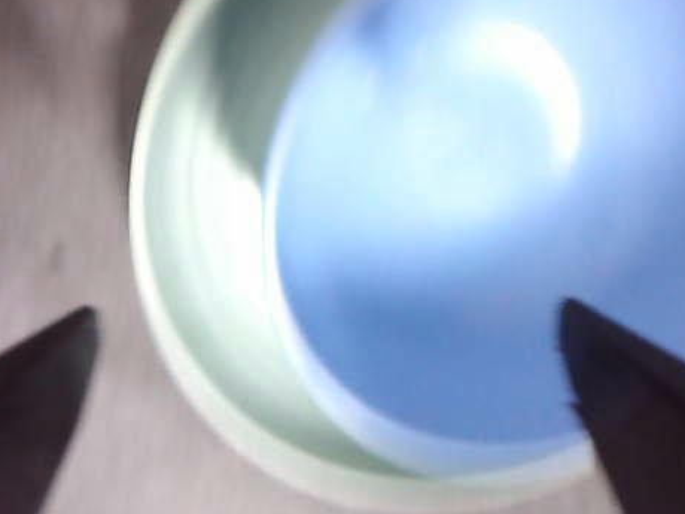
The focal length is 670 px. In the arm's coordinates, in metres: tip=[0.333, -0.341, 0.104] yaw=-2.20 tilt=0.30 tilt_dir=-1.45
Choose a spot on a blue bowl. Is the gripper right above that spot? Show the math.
Blue bowl: at (544, 113)
Going straight down, the gripper lands at: (291, 244)
Gap right in the picture ~ 0.083 m
Gap up in the picture ~ 0.028 m
Picture right, in the arm's axes = (cos(yaw), sin(yaw)) = (cos(-2.20), sin(-2.20)) = (-0.589, -0.808)
Picture up, in the arm's axes = (-sin(yaw), cos(yaw)) = (0.808, -0.589)
Move = gap right * picture right + gap up * picture up = 0.083 * (-0.589, -0.808) + 0.028 * (0.808, -0.589) = (-0.026, -0.084) m
Goal = tip + move = (0.333, -0.341) + (-0.026, -0.084) = (0.307, -0.425) m
Length of the move = sqrt((-0.026)**2 + (-0.084)**2) = 0.088 m
Lined up (within 0.02 m)? 0.088 >= 0.02, so no
